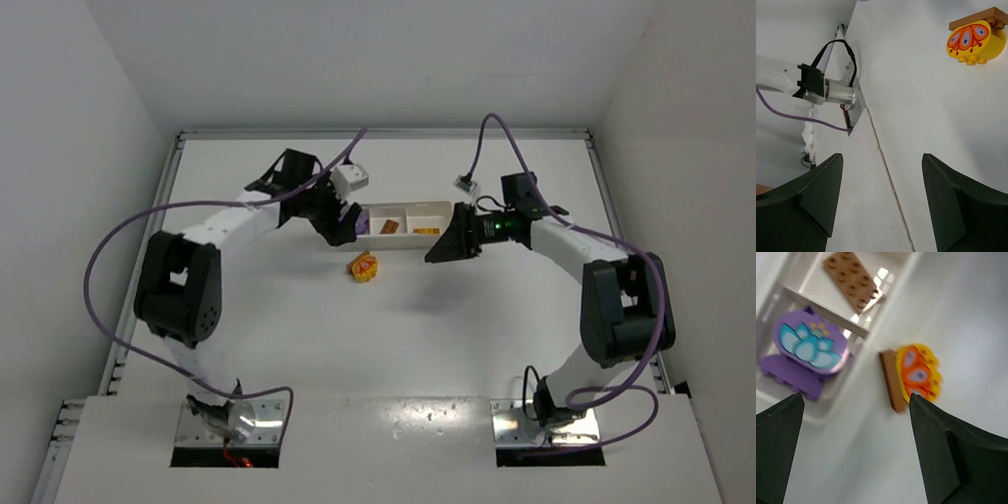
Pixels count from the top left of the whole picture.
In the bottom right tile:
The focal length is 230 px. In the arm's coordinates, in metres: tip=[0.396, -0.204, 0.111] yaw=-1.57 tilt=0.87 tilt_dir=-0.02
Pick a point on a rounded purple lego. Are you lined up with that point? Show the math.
Rounded purple lego: pixel (807, 345)
Where the gripper would land if lowered straight down: (856, 388)
Error right in the image ≈ -0.038 m
Error up in the image ≈ 0.039 m
Image right, in the arm's axes = (cos(yaw), sin(yaw)) = (cos(-1.57), sin(-1.57)) = (0.001, -1.000)
Image up, in the arm's axes = (-sin(yaw), cos(yaw)) = (1.000, 0.001)
Move = error right * image right + error up * image up = -0.038 * (0.001, -1.000) + 0.039 * (1.000, 0.001) = (0.039, 0.038) m
Goal = tip + move = (0.396, -0.204) + (0.039, 0.038) = (0.435, -0.166) m
Distance to move = sqrt(0.039^2 + 0.038^2) = 0.054 m
Lined up (within 0.02 m)? 0.054 >= 0.02, so no
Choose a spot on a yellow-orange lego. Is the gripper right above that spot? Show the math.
Yellow-orange lego: pixel (914, 377)
Where the gripper would land if lowered straight down: (856, 388)
Error right in the image ≈ 0.056 m
Error up in the image ≈ 0.012 m
Image right, in the arm's axes = (cos(yaw), sin(yaw)) = (cos(-1.57), sin(-1.57)) = (0.001, -1.000)
Image up, in the arm's axes = (-sin(yaw), cos(yaw)) = (1.000, 0.001)
Move = error right * image right + error up * image up = 0.056 * (0.001, -1.000) + 0.012 * (1.000, 0.001) = (0.012, -0.056) m
Goal = tip + move = (0.396, -0.204) + (0.012, -0.056) = (0.408, -0.260) m
Distance to move = sqrt(0.012^2 + (-0.056)^2) = 0.057 m
Lined up (within 0.02 m)? 0.057 >= 0.02, so no
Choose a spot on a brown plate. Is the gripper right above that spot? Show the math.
Brown plate: pixel (851, 279)
Where the gripper would land if lowered straight down: (856, 388)
Error right in the image ≈ -0.004 m
Error up in the image ≈ 0.110 m
Image right, in the arm's axes = (cos(yaw), sin(yaw)) = (cos(-1.57), sin(-1.57)) = (0.001, -1.000)
Image up, in the arm's axes = (-sin(yaw), cos(yaw)) = (1.000, 0.001)
Move = error right * image right + error up * image up = -0.004 * (0.001, -1.000) + 0.110 * (1.000, 0.001) = (0.110, 0.004) m
Goal = tip + move = (0.396, -0.204) + (0.110, 0.004) = (0.506, -0.200) m
Distance to move = sqrt(0.110^2 + 0.004^2) = 0.110 m
Lined up (within 0.02 m)? 0.110 >= 0.02, so no
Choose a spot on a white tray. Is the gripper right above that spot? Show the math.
White tray: pixel (813, 279)
Where the gripper would land if lowered straight down: (856, 388)
Error right in the image ≈ -0.043 m
Error up in the image ≈ 0.113 m
Image right, in the arm's axes = (cos(yaw), sin(yaw)) = (cos(-1.57), sin(-1.57)) = (0.001, -1.000)
Image up, in the arm's axes = (-sin(yaw), cos(yaw)) = (1.000, 0.001)
Move = error right * image right + error up * image up = -0.043 * (0.001, -1.000) + 0.113 * (1.000, 0.001) = (0.113, 0.043) m
Goal = tip + move = (0.396, -0.204) + (0.113, 0.043) = (0.509, -0.161) m
Distance to move = sqrt(0.113^2 + 0.043^2) = 0.121 m
Lined up (within 0.02 m)? 0.121 >= 0.02, so no
